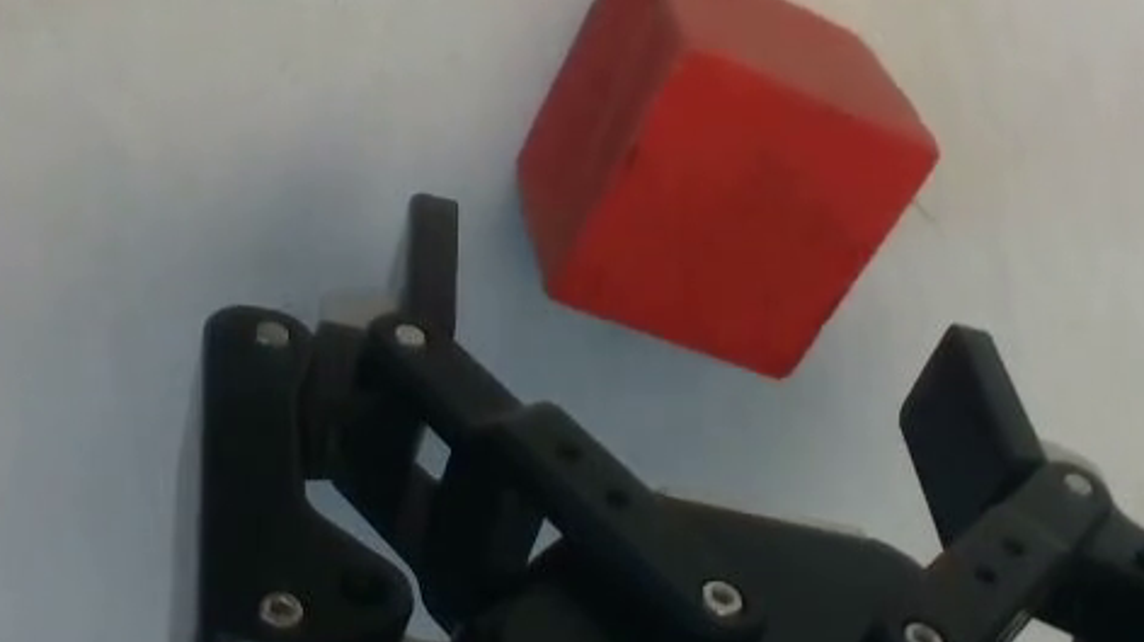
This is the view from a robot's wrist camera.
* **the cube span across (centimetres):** 6.8
